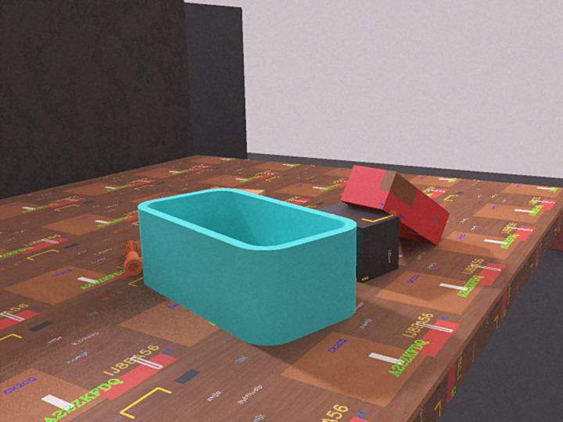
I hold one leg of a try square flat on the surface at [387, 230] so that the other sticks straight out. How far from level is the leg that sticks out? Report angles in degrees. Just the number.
0
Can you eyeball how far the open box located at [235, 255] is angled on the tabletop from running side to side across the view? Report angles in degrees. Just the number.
50
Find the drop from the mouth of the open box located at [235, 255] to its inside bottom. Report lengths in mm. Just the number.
64
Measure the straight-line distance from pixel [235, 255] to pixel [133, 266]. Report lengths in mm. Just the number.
185
